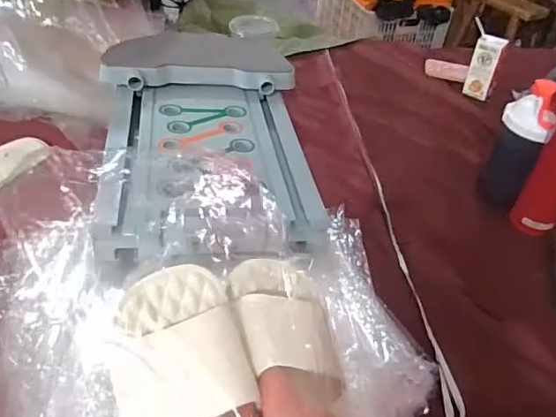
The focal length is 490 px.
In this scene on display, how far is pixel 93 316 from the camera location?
0.55 metres

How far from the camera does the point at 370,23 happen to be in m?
2.38

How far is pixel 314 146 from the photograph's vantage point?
3.044 feet

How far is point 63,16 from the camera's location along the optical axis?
0.89 metres

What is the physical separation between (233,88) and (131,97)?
0.595ft

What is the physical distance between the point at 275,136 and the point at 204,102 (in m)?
0.16

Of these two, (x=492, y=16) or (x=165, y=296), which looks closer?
(x=165, y=296)

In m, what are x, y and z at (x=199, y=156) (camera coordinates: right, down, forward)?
(-0.118, -0.077, 0.732)

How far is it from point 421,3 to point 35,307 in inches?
99.83

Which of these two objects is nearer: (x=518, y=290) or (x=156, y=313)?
(x=156, y=313)

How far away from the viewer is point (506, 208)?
802mm

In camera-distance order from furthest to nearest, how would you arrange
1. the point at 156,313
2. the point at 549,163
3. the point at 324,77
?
the point at 324,77
the point at 549,163
the point at 156,313

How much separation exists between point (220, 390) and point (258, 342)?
6.2cm

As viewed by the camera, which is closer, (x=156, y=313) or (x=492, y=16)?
(x=156, y=313)

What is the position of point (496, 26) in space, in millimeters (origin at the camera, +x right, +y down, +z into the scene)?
(1152, -962, 2544)

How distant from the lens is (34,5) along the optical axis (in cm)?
84.9

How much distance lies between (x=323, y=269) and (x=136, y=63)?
1.674 feet

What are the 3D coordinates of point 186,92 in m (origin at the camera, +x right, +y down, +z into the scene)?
(-0.164, -0.209, 0.876)

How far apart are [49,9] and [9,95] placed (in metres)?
0.18

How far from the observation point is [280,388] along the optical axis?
36.0cm

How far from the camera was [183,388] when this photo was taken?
0.34 metres

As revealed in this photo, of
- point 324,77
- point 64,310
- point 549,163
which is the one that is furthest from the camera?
point 324,77

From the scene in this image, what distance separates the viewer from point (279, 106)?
35.36 inches
